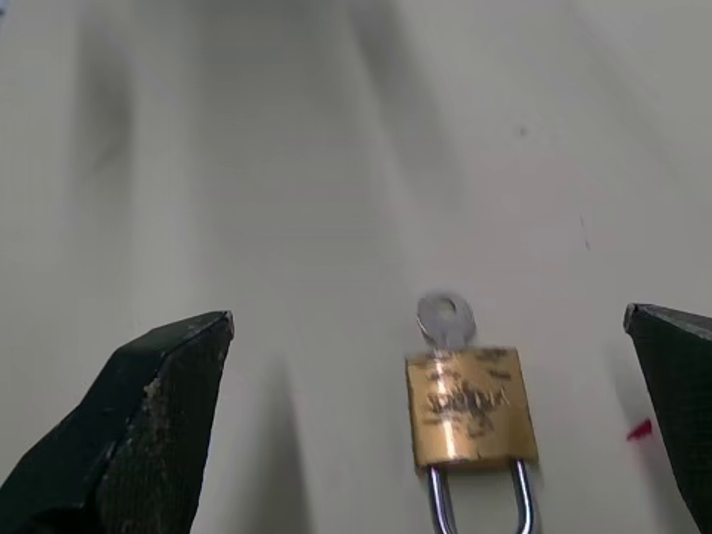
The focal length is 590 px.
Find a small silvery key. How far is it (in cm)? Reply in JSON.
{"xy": [445, 319], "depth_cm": 13.9}
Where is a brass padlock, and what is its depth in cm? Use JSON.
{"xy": [469, 407], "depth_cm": 12.0}
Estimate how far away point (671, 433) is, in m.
0.088
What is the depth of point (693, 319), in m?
0.089
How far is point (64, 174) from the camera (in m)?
0.172
